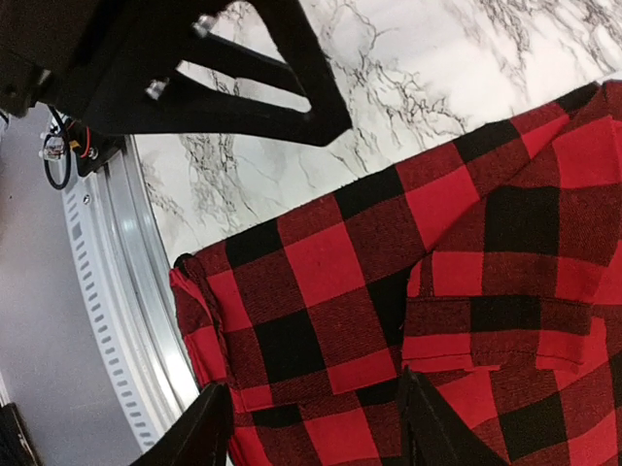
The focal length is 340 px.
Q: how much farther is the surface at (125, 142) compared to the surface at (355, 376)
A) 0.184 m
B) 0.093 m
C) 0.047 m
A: B
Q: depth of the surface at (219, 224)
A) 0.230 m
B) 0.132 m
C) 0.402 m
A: A
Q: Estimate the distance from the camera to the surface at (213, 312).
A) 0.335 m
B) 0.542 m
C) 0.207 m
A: C
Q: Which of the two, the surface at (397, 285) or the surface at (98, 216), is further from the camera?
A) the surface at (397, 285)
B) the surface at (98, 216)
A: B
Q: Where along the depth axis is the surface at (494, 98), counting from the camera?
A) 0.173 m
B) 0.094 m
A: A
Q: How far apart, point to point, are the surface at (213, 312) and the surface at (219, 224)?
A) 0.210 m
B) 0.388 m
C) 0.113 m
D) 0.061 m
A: D
